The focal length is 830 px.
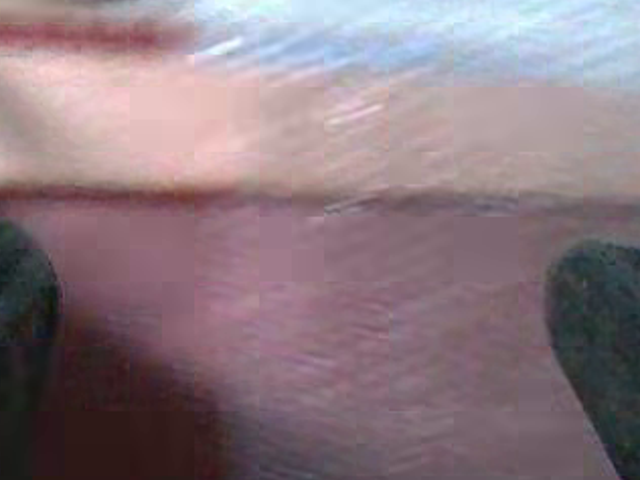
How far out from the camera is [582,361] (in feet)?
0.327

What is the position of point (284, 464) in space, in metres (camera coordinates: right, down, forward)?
(-0.021, 0.128, 0.470)

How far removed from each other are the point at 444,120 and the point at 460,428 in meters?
0.184

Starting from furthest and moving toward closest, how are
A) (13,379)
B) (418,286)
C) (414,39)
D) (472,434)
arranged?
1. (472,434)
2. (418,286)
3. (414,39)
4. (13,379)

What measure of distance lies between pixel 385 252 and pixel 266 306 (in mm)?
66

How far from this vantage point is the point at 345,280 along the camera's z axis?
410 mm

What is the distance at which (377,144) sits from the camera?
0.376 metres

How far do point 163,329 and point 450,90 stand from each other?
19.1 cm

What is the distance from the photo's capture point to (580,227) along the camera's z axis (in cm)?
40.8

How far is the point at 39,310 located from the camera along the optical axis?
8.9 centimetres

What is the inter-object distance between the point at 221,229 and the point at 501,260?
0.138m

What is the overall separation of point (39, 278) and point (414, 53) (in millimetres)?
292

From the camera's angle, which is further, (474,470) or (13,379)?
(474,470)

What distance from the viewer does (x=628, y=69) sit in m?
0.375

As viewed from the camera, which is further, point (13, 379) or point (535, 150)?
point (535, 150)

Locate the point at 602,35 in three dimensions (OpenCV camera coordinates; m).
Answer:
(0.128, -0.093, 0.384)

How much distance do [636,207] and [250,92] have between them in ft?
0.643

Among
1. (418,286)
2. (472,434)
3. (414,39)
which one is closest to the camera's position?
(414,39)

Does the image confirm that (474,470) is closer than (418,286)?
No

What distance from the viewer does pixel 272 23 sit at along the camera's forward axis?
1.169ft

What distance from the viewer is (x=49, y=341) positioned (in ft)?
0.311

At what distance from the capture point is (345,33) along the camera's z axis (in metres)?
0.359

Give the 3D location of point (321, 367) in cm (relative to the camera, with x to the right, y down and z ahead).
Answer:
(0.0, 6.7, 43.6)
